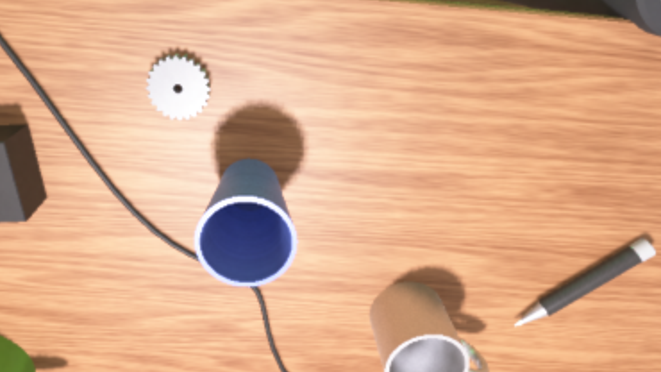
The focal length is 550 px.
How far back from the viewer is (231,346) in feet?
1.642

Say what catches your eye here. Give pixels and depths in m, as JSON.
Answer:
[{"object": "gear", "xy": [186, 79], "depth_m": 0.393}, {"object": "mug", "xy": [426, 358], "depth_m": 0.488}, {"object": "marker", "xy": [590, 279], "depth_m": 0.494}, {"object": "cup", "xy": [247, 228], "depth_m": 0.422}]

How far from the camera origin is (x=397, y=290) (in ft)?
1.585

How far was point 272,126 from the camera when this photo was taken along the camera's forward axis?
425 millimetres

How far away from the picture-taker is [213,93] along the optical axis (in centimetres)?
41.0

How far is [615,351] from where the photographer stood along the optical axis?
0.549m

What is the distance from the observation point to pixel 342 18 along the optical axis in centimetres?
40.1

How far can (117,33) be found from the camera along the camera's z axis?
0.386 m

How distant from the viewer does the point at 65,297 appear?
1.516 ft
